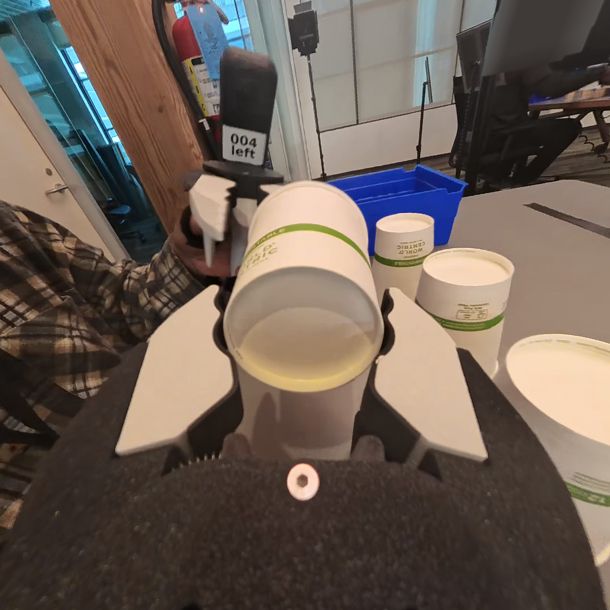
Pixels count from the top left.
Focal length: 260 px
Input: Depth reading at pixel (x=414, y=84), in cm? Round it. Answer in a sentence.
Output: In camera coordinates, pixel (x=414, y=84) has a depth of 403 centimeters.
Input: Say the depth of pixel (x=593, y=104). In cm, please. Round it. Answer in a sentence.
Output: The distance between the camera and pixel (x=593, y=104) comes out to 154 centimeters.
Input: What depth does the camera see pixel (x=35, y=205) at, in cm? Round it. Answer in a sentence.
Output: Pixel (x=35, y=205) sits 151 centimeters from the camera.
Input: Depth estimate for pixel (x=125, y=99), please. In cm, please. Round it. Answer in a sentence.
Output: Pixel (x=125, y=99) sits 55 centimeters from the camera.
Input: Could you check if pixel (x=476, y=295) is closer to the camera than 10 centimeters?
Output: nope
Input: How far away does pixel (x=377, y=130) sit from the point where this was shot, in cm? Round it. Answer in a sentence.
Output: The camera depth at pixel (x=377, y=130) is 432 centimeters.
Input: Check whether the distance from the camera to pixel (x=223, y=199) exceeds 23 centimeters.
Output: nope
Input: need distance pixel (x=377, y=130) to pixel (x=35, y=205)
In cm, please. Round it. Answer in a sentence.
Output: distance from pixel (x=377, y=130) to pixel (x=35, y=205) is roughly 462 centimeters
